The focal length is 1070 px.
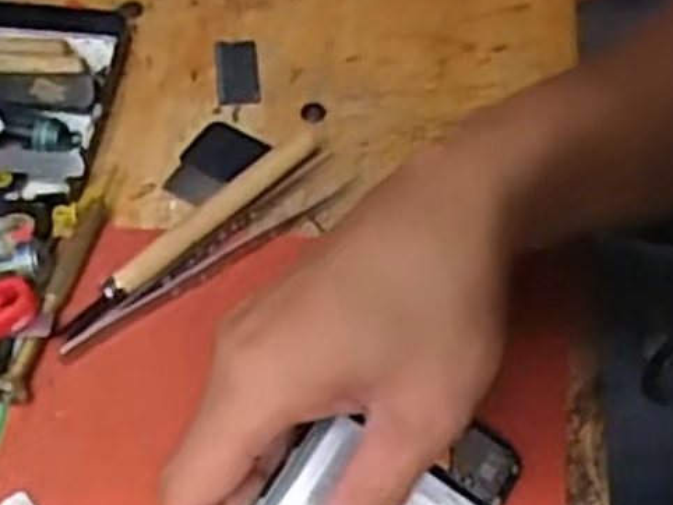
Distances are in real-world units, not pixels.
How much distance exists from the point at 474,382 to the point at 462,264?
0.036m

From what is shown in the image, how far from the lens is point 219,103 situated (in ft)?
1.569

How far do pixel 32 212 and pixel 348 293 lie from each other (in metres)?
0.185

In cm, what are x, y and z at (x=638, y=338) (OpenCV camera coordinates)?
(14.9, 4.2, 51.2)

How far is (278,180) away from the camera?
445 millimetres

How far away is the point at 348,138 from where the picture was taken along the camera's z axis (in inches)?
18.23

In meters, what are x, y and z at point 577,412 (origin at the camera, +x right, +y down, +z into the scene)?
(0.089, 0.059, 0.386)

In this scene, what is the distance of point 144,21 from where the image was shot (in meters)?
0.507

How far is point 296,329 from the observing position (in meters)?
0.301

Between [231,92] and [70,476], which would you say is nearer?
[70,476]

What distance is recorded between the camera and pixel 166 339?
40.8 cm

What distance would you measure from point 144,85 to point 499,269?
0.232 meters

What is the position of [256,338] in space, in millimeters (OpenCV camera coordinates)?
(-22, 25, 304)

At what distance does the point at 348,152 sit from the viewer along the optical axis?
45.7cm

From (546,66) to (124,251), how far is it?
19.9 cm

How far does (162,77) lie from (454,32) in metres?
0.133

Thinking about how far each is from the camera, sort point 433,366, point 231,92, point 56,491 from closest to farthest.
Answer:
point 433,366 < point 56,491 < point 231,92

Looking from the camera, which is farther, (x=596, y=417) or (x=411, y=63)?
(x=411, y=63)

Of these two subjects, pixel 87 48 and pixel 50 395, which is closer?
pixel 50 395

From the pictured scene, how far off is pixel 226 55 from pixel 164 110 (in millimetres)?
40

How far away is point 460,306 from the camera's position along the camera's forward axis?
1.008ft

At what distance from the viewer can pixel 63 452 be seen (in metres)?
0.388

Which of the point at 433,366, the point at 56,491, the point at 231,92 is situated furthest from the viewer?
the point at 231,92
